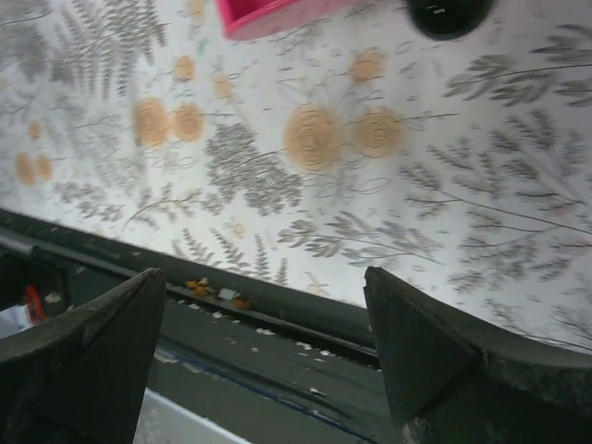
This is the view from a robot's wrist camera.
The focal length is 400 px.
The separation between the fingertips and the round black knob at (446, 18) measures 10.8 centimetres.
